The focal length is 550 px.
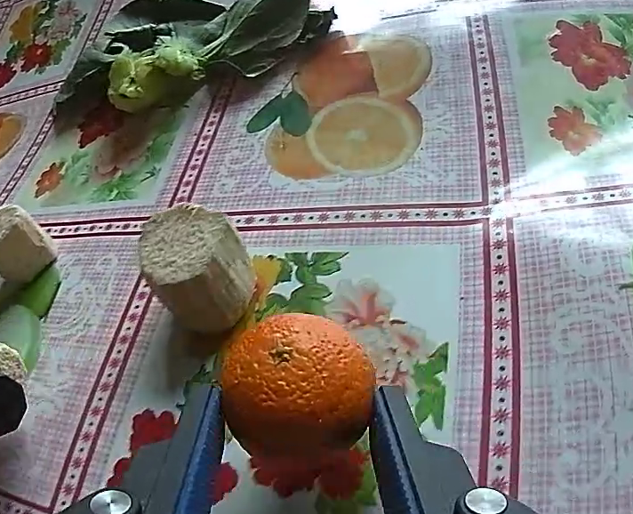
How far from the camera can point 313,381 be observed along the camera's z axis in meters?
0.11

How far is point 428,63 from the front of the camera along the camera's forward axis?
22.5 centimetres

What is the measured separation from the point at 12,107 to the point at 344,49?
23.5 centimetres

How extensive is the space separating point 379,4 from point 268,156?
0.353 feet

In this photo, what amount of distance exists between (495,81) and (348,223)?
89 mm

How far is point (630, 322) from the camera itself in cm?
13.1

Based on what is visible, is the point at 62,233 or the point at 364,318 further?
the point at 62,233

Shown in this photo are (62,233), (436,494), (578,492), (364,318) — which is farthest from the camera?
(62,233)

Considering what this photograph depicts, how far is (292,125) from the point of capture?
0.751 feet

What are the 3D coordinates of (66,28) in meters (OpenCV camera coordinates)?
(-0.183, -0.170, 0.348)

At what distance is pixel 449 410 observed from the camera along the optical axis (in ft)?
0.45

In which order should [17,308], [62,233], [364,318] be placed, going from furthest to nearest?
[62,233]
[17,308]
[364,318]

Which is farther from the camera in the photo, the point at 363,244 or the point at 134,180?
the point at 134,180

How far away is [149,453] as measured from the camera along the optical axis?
94 millimetres

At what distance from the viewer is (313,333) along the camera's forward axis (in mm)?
119

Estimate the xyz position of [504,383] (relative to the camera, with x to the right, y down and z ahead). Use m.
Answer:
(0.050, 0.034, 0.137)

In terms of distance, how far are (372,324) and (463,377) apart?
0.03 meters

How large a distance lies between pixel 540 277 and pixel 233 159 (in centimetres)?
13.4

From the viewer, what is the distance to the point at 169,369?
169 mm

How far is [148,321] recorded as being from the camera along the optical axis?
184 mm

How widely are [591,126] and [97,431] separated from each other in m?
0.20

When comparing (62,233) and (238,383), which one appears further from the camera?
(62,233)

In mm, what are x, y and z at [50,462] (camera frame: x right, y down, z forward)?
(-86, 67, 154)
